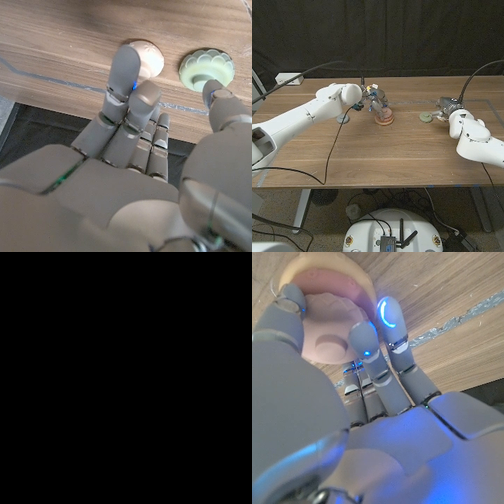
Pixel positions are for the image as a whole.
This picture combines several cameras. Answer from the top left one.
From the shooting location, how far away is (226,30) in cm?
13.6

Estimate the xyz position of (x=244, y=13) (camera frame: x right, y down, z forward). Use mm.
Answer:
(98, -85, 119)

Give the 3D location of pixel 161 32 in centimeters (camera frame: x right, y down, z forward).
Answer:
(3.8, -9.0, 16.2)

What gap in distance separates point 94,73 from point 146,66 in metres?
0.123

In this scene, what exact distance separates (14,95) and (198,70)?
574 millimetres

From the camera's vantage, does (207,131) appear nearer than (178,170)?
Yes

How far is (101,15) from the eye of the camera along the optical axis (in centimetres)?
17.0

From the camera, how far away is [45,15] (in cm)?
19.6

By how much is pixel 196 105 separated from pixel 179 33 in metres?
0.155

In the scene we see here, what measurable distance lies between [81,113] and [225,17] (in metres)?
0.472

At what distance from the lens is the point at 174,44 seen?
17.0cm

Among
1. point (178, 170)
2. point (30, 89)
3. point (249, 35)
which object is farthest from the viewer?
point (178, 170)

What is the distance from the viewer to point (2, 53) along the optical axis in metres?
0.312

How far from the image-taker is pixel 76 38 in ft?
0.700

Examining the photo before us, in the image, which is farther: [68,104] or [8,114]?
[8,114]

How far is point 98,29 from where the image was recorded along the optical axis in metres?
0.187

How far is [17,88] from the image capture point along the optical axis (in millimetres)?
479
